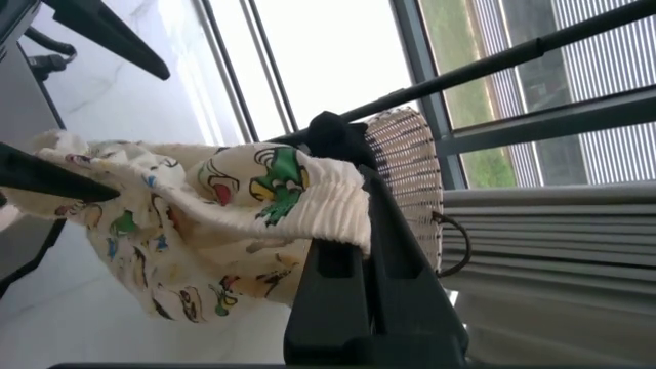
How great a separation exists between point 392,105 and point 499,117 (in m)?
0.831

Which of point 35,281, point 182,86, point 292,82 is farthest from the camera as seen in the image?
point 292,82

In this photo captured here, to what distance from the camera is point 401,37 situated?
134.0 cm

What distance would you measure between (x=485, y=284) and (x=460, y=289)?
0.108m

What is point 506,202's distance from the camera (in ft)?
3.646

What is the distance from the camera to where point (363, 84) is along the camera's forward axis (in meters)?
1.229

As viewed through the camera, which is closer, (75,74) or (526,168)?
(75,74)

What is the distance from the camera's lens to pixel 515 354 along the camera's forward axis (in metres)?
1.268

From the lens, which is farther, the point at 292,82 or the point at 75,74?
the point at 292,82

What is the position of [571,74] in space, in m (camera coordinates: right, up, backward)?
(0.798, 0.363, -1.070)

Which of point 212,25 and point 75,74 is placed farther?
point 212,25

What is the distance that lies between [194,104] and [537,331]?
4.543ft

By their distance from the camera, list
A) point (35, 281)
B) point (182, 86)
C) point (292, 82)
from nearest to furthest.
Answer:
point (35, 281)
point (182, 86)
point (292, 82)

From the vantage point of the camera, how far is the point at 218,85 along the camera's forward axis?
925 mm

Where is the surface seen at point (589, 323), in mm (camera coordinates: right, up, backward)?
(872, -461, -1086)

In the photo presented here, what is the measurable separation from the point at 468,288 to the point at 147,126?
1.243 metres

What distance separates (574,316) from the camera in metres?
1.105

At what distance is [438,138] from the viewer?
4.563 ft

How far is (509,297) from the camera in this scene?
3.918ft

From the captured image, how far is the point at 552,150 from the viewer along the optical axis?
1.154 m

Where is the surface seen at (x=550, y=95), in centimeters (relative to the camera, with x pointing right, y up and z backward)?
(77.2, 30.8, -113.2)

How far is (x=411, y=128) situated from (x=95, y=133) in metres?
0.736

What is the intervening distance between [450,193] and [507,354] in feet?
2.218
